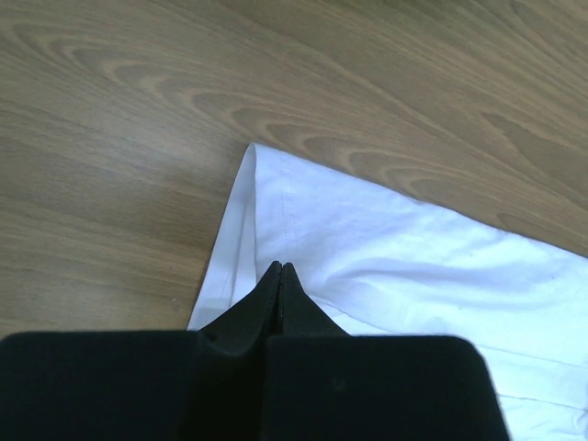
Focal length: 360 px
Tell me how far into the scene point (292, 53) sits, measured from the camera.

~0.239 meters

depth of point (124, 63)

~0.208 meters

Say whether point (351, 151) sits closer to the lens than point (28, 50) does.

no

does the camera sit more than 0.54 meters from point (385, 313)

no

